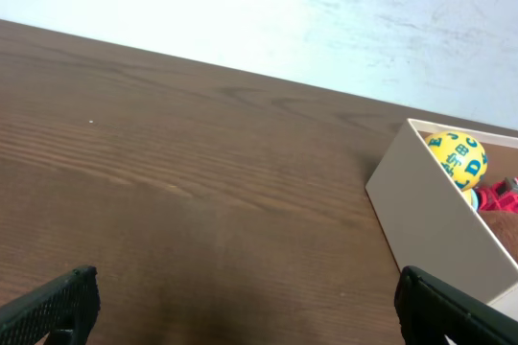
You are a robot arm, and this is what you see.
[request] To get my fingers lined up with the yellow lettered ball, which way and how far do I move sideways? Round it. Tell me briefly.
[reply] That's 20cm right.
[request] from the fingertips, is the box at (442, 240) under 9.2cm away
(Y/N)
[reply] N
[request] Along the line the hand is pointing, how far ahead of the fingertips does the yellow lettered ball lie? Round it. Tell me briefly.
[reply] It's 19cm.
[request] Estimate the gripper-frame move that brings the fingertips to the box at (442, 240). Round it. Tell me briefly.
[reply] Shift 16cm right, 9cm down and 13cm forward.
